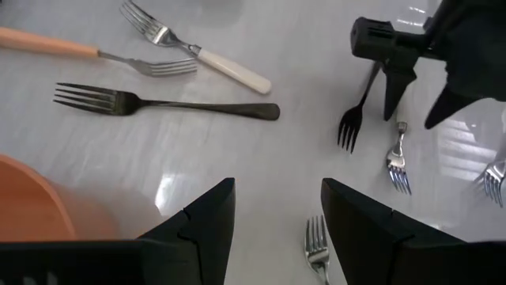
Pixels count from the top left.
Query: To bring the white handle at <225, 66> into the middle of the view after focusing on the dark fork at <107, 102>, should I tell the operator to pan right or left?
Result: right
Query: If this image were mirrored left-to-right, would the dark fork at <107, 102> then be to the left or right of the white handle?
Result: right
